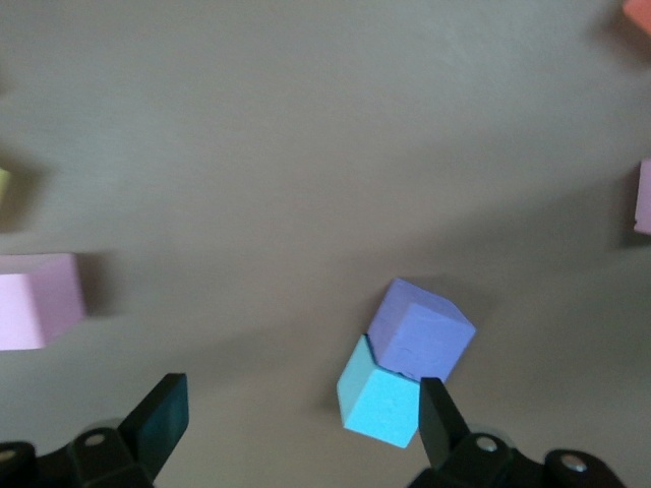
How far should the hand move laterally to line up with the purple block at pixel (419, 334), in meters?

0.081 meters right

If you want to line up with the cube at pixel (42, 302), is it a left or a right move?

left

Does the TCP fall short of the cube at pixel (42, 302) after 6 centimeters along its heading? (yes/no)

yes

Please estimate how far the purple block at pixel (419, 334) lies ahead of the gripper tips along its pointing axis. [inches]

5.6 inches

